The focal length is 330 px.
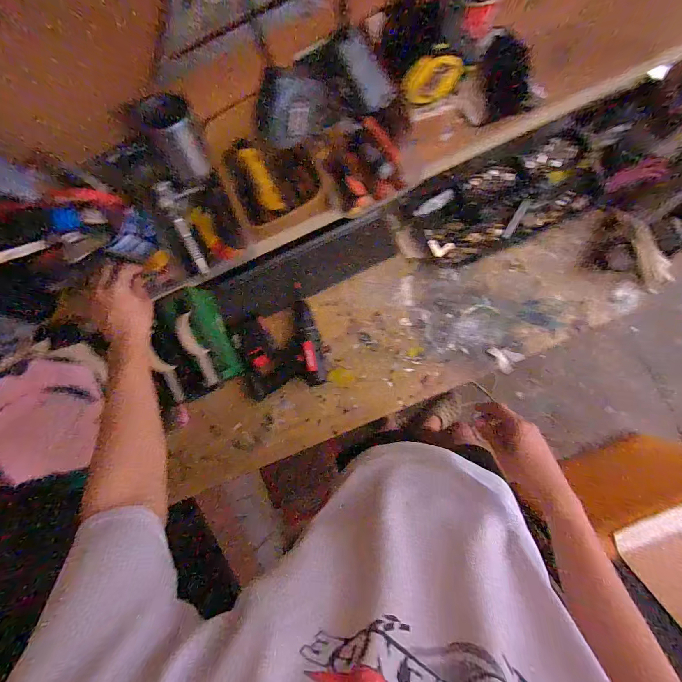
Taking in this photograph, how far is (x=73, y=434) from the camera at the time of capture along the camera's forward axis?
1.917 ft

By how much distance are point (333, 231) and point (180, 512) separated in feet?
2.185

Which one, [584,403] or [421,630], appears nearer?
[421,630]

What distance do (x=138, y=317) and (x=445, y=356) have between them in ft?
1.866

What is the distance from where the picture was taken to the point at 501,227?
664mm

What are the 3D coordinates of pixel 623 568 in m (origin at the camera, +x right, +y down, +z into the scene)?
(0.753, 0.608, 0.871)

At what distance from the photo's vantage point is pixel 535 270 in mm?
674

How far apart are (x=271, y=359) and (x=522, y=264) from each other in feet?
1.852

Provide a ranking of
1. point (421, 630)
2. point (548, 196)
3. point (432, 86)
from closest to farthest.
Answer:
point (421, 630), point (432, 86), point (548, 196)

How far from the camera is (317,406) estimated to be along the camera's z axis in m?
0.719

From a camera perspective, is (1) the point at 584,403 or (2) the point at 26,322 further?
(1) the point at 584,403

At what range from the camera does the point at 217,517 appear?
2.246ft

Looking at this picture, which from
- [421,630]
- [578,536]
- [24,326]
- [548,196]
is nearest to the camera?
[421,630]

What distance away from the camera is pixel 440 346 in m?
0.696

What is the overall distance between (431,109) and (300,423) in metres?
0.623

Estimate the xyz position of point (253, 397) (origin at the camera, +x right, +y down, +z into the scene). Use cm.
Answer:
(-19.1, 12.4, 71.1)

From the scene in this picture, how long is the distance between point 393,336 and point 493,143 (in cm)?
40.6

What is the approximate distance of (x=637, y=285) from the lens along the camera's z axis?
2.052 ft

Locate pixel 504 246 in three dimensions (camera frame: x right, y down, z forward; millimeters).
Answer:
(338, -195, 674)

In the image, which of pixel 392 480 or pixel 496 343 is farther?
pixel 496 343

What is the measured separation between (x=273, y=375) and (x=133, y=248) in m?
0.347

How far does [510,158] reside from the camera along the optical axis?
64.5cm

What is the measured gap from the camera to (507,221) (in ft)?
2.171
